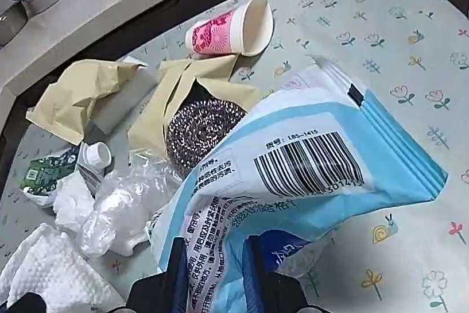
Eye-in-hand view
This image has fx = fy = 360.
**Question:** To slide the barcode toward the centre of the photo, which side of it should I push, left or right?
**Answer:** right

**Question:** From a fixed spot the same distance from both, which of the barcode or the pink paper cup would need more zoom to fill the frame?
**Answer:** the barcode

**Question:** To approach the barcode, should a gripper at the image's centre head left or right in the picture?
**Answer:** right

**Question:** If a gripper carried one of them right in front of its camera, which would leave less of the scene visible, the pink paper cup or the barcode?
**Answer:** the pink paper cup

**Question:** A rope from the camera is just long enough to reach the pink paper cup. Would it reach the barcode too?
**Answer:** yes

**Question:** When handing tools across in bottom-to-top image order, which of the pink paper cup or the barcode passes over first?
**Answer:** the barcode

